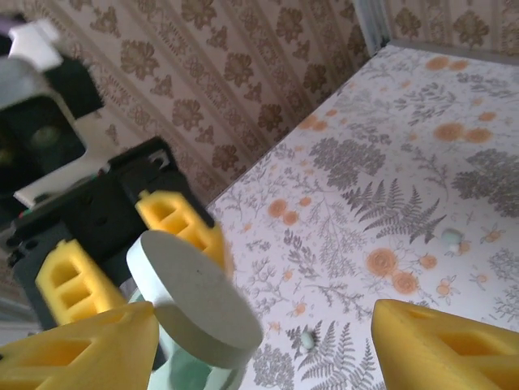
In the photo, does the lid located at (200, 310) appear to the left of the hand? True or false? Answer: true
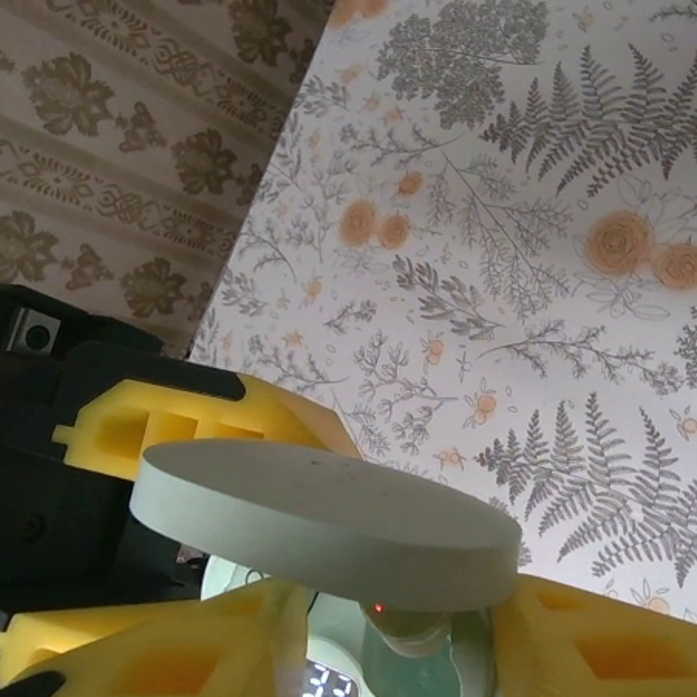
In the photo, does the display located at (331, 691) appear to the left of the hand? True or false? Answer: true
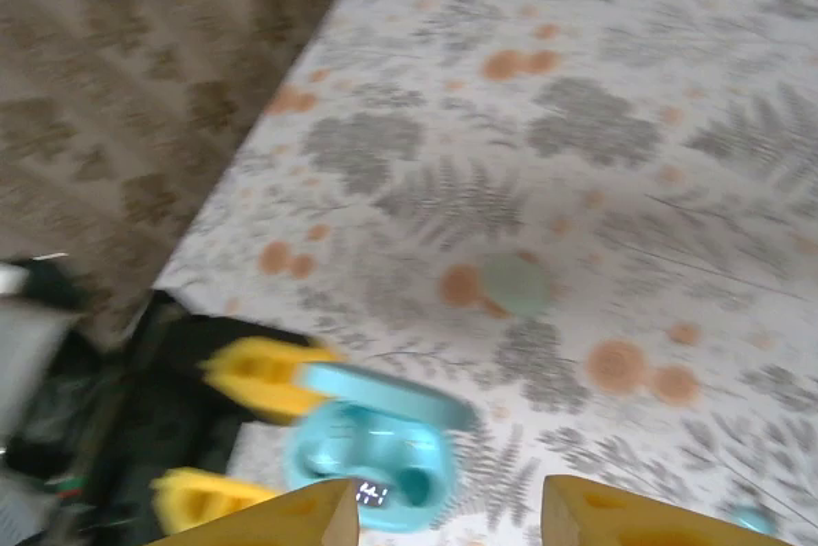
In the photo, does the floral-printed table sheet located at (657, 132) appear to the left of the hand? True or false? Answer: false
